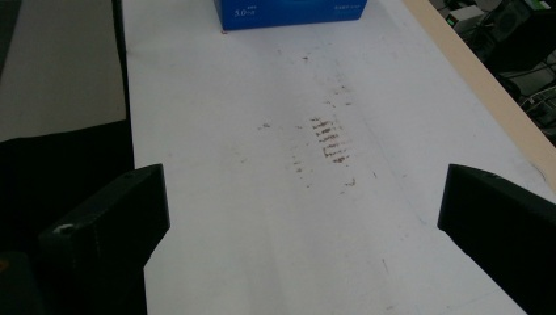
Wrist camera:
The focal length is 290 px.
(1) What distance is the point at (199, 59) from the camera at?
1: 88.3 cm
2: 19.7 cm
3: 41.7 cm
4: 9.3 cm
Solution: 3
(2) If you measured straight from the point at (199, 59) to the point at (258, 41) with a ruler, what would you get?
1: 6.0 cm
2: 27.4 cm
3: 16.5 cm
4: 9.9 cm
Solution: 4
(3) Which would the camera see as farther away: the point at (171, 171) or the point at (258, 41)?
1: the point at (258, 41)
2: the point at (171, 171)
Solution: 1
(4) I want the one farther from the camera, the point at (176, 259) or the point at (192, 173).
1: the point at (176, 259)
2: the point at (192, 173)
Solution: 2
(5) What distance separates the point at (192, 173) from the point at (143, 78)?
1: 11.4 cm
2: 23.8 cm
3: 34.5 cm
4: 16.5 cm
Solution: 4
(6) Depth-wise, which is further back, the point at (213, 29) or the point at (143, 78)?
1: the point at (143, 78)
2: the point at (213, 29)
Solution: 2
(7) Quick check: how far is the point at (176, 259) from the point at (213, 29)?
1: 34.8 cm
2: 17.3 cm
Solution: 1
